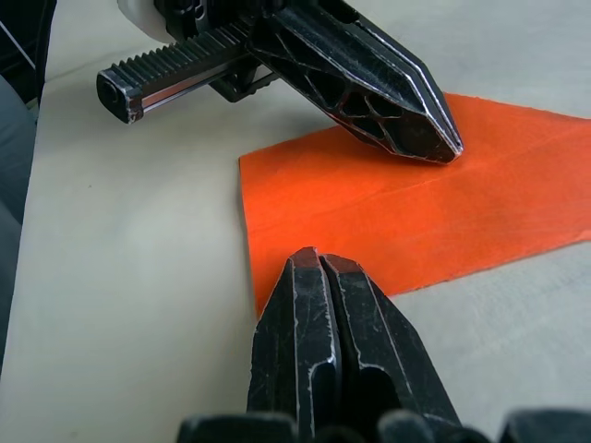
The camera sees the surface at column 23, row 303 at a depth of 12 cm.
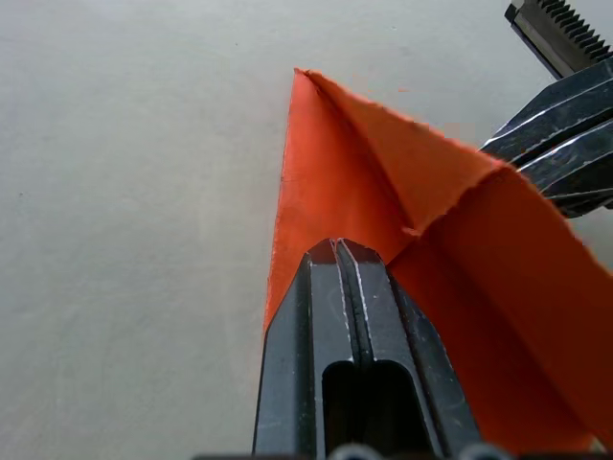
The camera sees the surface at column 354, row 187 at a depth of 11 cm.
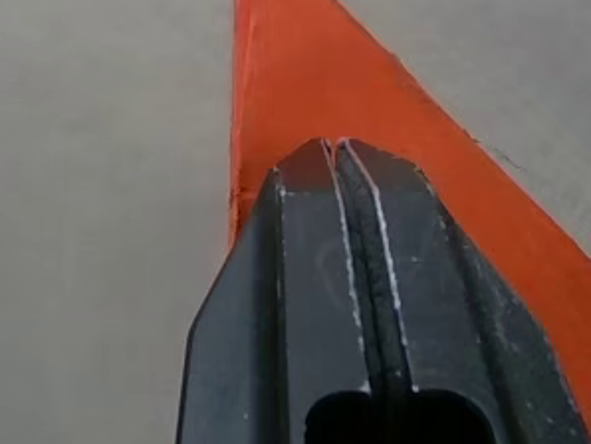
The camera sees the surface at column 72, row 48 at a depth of 11 cm.
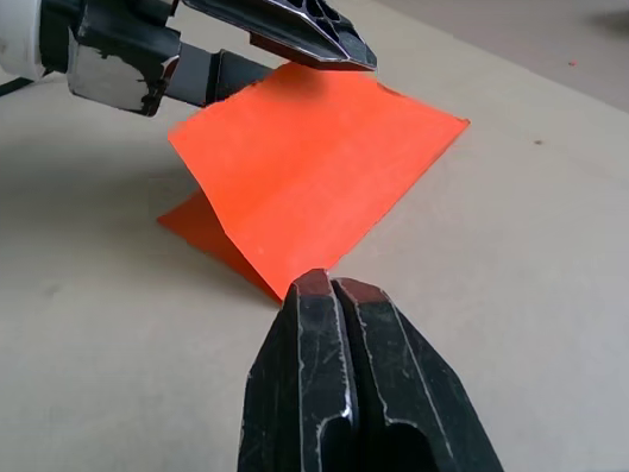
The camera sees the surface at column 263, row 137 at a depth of 18 cm.
